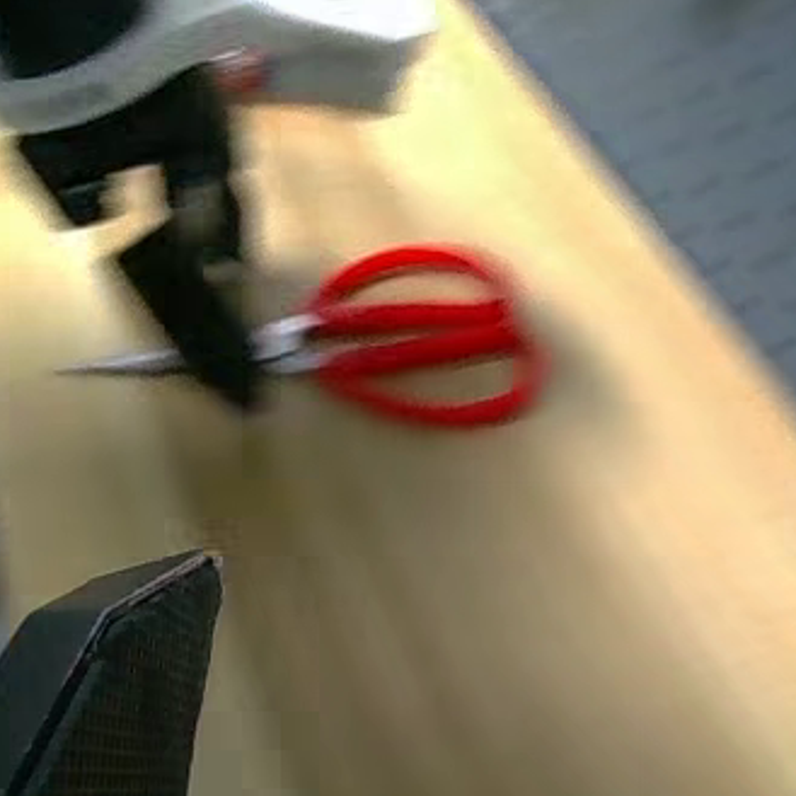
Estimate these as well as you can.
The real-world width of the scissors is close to 93mm.
